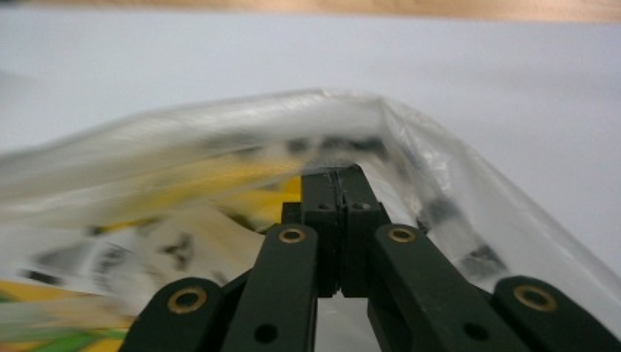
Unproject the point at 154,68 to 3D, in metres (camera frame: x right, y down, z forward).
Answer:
(-0.122, -0.084, 0.249)

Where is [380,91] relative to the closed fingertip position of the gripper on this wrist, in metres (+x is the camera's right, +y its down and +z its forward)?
(0.028, -0.051, 0.056)

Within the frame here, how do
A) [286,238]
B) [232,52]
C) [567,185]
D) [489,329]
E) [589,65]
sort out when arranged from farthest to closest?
[232,52]
[589,65]
[567,185]
[286,238]
[489,329]

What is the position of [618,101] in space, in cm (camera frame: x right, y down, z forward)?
(12.4, -3.0, 12.7)

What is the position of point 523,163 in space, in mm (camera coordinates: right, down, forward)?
(85, -5, 126)

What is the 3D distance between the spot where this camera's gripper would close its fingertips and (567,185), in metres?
0.087

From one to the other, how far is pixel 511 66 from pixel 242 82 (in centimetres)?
15.1

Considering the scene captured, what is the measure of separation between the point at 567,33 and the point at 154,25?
0.304 m

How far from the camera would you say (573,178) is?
11.8cm

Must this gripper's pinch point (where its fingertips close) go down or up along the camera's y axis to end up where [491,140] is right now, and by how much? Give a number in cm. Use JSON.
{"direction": "up", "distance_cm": 2.2}

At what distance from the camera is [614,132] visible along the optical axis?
0.122 meters

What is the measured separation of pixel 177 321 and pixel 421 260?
4.7cm

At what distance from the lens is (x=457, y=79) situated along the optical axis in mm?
156

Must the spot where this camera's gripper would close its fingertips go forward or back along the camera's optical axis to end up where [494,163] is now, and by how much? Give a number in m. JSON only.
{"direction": "forward", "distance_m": 0.019}

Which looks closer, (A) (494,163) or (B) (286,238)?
(B) (286,238)

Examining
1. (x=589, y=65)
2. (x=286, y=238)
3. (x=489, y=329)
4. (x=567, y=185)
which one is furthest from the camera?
(x=589, y=65)

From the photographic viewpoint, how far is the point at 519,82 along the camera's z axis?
145 mm

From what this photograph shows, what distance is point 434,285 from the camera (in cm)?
5.8

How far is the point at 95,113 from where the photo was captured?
0.243 m

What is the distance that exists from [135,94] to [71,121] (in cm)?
6.1

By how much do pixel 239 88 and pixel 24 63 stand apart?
30.1 centimetres

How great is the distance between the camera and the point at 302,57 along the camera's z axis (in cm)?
20.0

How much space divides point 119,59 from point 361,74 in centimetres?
22.3

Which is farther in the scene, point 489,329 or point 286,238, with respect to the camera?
point 286,238

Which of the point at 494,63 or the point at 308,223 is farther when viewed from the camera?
the point at 494,63

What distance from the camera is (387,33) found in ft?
0.619

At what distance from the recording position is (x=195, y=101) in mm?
211
